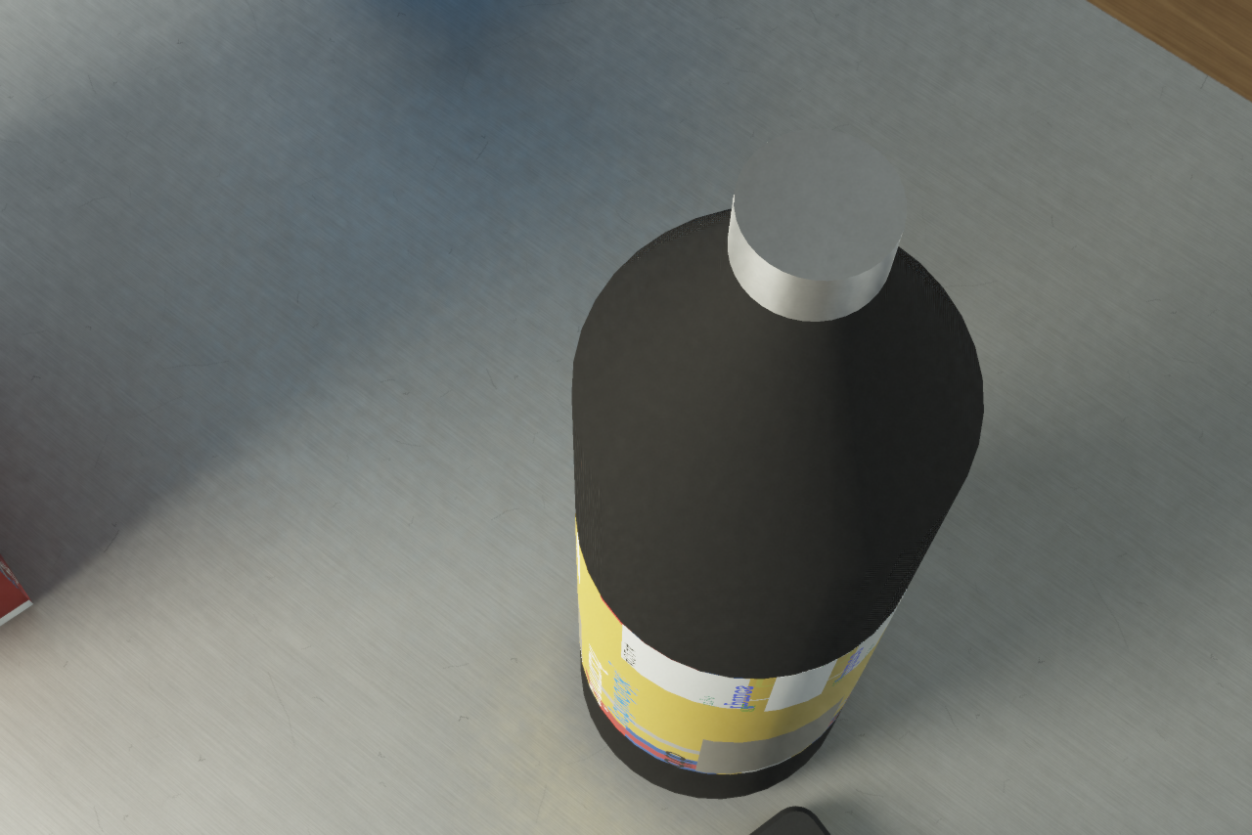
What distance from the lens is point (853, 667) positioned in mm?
466

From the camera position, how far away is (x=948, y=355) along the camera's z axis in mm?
360

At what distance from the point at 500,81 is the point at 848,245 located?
0.40m

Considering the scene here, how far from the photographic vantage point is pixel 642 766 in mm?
566

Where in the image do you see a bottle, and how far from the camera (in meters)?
[761, 464], 0.345 meters

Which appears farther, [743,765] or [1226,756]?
[1226,756]

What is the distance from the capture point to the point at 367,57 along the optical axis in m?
0.69

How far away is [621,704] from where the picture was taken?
0.51 metres

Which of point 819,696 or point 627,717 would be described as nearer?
point 819,696

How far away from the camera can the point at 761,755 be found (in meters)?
0.52

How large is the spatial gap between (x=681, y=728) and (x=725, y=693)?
0.165 ft

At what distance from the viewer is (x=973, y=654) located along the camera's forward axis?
1.963 ft

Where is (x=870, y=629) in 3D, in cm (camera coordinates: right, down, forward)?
(5.9, 5.1, 43.0)

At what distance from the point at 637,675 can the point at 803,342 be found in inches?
6.71

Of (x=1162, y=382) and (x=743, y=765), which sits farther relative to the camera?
(x=1162, y=382)

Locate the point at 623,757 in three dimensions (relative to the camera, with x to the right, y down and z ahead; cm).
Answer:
(-0.1, 10.9, 57.5)

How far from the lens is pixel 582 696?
59.1cm

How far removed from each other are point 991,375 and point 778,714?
21.0 centimetres
